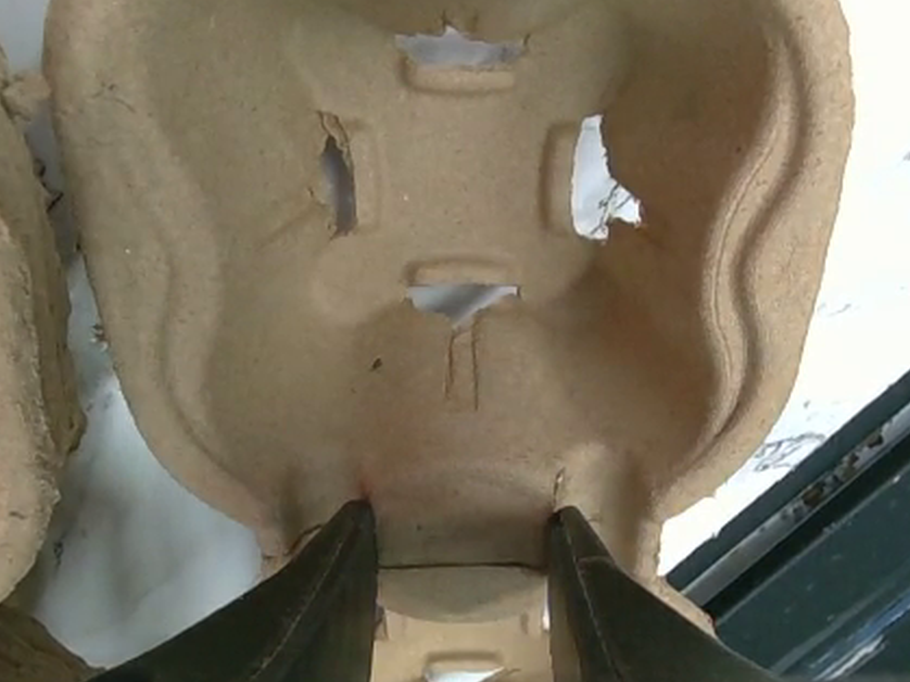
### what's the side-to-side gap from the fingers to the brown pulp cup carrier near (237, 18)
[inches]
1 to the left

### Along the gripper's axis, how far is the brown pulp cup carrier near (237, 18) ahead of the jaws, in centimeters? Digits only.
3

